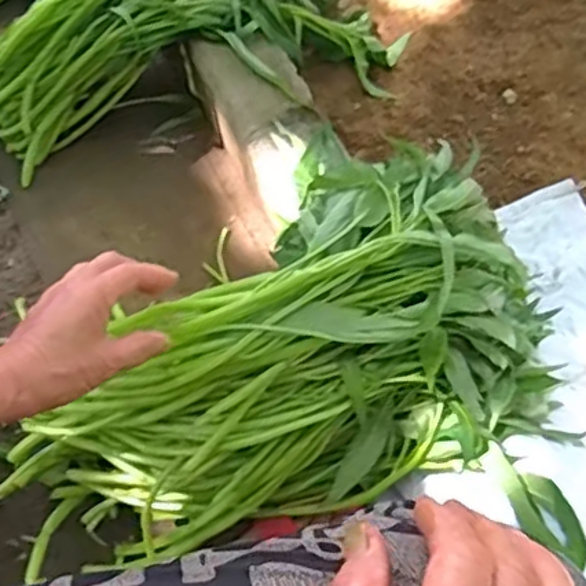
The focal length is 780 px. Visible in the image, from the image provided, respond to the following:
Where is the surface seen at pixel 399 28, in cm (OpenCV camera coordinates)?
(13.0, -32.4, 96.2)

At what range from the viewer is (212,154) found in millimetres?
931

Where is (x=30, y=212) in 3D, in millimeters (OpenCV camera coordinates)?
(-305, -94, 907)

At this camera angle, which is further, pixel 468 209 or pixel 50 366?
pixel 468 209

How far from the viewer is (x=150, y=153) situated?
0.943 m

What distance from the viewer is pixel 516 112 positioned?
0.896 m

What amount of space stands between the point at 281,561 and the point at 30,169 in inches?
28.55

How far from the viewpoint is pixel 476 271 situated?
0.559 metres

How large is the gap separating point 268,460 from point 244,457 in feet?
0.082

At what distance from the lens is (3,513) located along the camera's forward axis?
0.762 m

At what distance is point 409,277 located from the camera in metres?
0.559

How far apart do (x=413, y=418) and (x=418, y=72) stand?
0.470 metres

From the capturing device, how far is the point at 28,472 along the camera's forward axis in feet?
2.320

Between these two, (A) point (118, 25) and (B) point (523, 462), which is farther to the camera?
(A) point (118, 25)

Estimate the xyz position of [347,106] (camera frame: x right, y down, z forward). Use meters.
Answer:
(0.063, -0.215, 0.907)

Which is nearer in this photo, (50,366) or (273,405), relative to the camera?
(50,366)

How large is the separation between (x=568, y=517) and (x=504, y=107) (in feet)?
1.583

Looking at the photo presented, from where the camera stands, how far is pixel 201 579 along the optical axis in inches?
12.69

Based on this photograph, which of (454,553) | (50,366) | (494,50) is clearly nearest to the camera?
(454,553)

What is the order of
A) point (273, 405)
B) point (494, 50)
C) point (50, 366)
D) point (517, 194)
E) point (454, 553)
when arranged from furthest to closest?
point (494, 50) → point (517, 194) → point (273, 405) → point (50, 366) → point (454, 553)

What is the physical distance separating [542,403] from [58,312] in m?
0.405

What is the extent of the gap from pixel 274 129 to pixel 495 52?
1.017 ft

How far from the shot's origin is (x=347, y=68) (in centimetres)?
91.9
